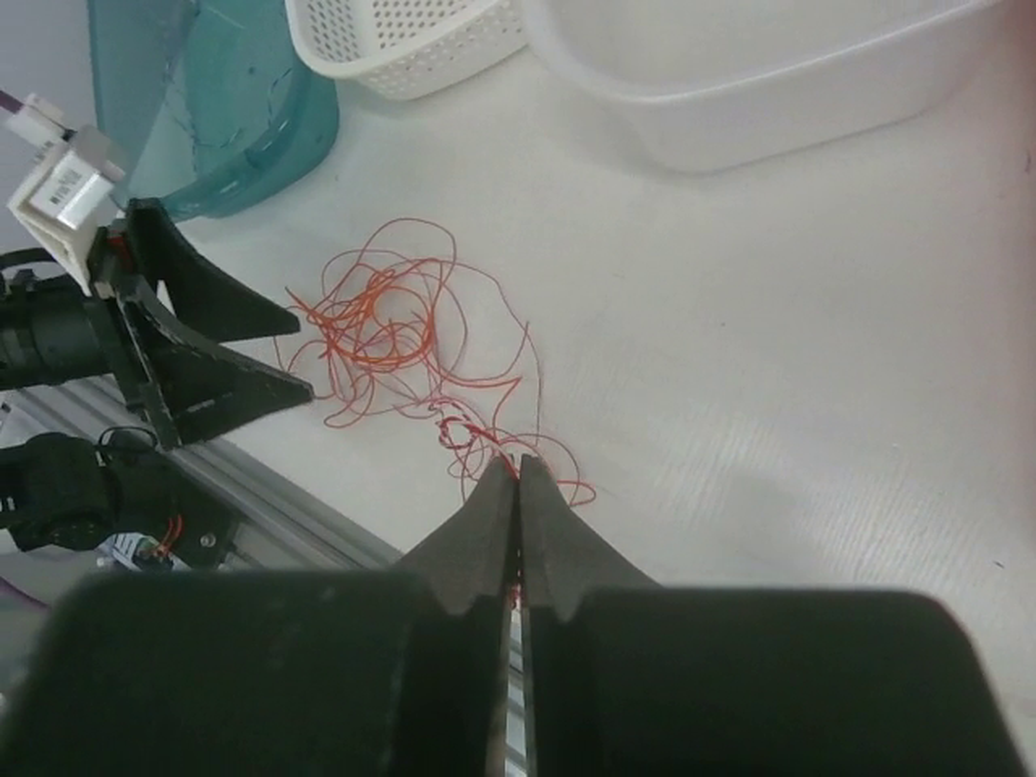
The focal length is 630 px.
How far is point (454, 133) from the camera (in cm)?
55.4
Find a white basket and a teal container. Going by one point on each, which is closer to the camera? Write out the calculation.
White basket: pixel (408, 49), depth ≈ 47.5 cm
Teal container: pixel (217, 117), depth ≈ 67.8 cm
Compare the depths: 47.5 < 67.8
Answer: white basket
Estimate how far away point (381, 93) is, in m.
0.548
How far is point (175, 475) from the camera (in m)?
0.600
